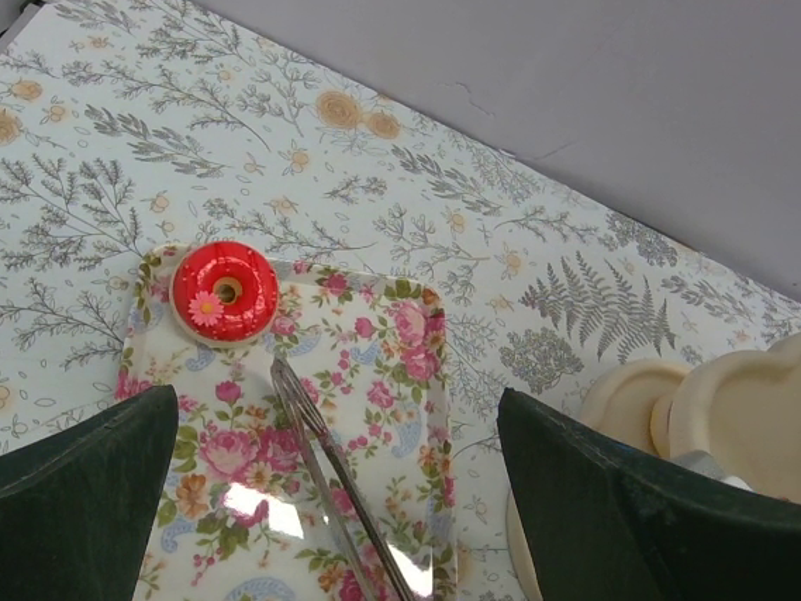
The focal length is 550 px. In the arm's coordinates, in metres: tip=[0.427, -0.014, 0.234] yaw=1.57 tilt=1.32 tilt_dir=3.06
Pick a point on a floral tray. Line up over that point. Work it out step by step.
Floral tray: pixel (247, 576)
Where the gripper would land: (234, 502)
Error right in the picture ~ 0.011 m
Error up in the picture ~ -0.040 m
Picture right, in the arm's axes = (cos(yaw), sin(yaw)) = (cos(1.57), sin(1.57)) = (0.001, 1.000)
Picture up, in the arm's axes = (-sin(yaw), cos(yaw)) = (-1.000, 0.001)
Move = error right * picture right + error up * picture up = 0.011 * (0.001, 1.000) + (-0.040) * (-1.000, 0.001) = (0.040, 0.011) m
Goal = tip + move = (0.427, -0.014) + (0.040, 0.011) = (0.467, -0.003) m
Length of the move = sqrt(0.040**2 + 0.011**2) = 0.041 m
Lined up already (within 0.02 m)? 0.041 >= 0.02, so no
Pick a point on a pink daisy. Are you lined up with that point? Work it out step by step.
Pink daisy: pixel (206, 308)
Where the gripper would land: (234, 502)
Error right in the picture ~ -0.031 m
Error up in the picture ~ 0.109 m
Picture right, in the arm's axes = (cos(yaw), sin(yaw)) = (cos(1.57), sin(1.57)) = (0.001, 1.000)
Picture up, in the arm's axes = (-sin(yaw), cos(yaw)) = (-1.000, 0.001)
Move = error right * picture right + error up * picture up = -0.031 * (0.001, 1.000) + 0.109 * (-1.000, 0.001) = (-0.109, -0.031) m
Goal = tip + move = (0.427, -0.014) + (-0.109, -0.031) = (0.318, -0.045) m
Length of the move = sqrt((-0.109)**2 + (-0.031)**2) = 0.113 m
Lined up (within 0.02 m)? 0.113 >= 0.02, so no
